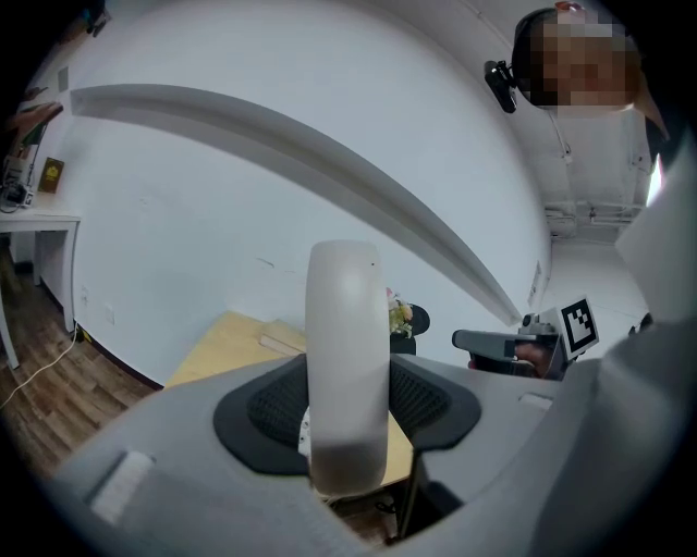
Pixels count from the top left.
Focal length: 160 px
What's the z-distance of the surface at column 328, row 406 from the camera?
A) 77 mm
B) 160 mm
A
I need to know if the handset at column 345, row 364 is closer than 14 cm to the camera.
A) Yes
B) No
A
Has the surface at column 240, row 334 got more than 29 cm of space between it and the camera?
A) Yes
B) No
A
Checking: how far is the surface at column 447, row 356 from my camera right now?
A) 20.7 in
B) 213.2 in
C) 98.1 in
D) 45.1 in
D
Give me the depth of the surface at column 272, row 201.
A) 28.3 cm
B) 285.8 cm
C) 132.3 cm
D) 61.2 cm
D
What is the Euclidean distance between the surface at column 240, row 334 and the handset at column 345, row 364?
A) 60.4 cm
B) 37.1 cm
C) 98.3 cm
A
